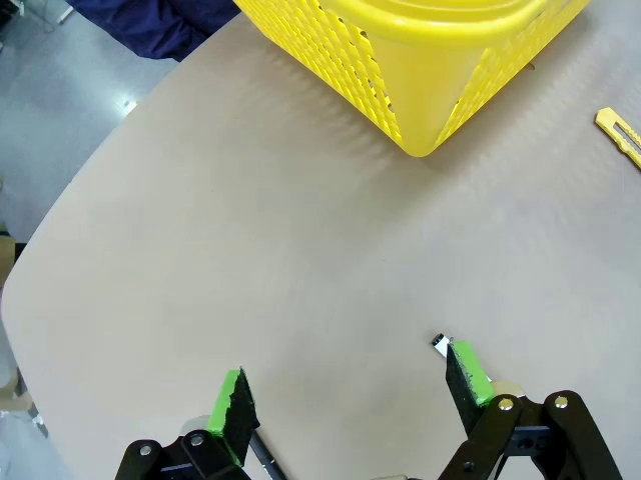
For this image, is pixel (168,171) less than 20 cm away from the camera?
No.

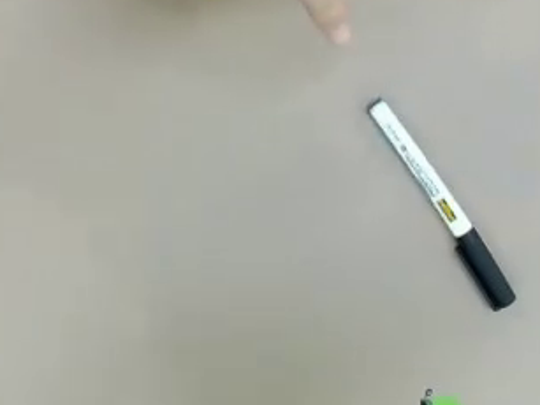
For this image, is pixel (452,62) less than 80 cm away from the camera?
Yes.

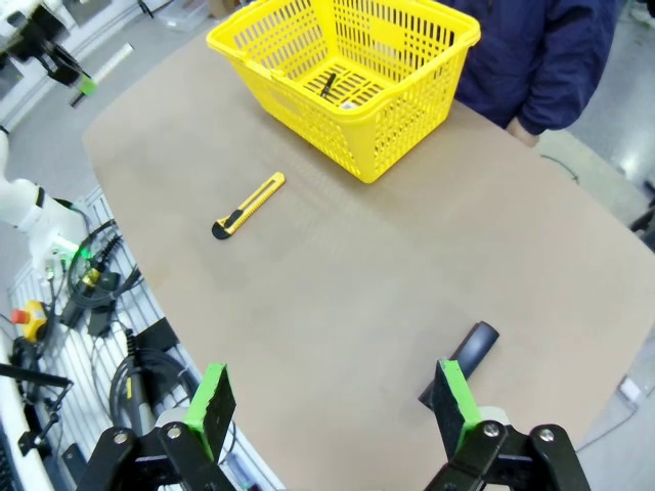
For this image, is pixel (297,324) less than 21 cm away from the camera?
No.

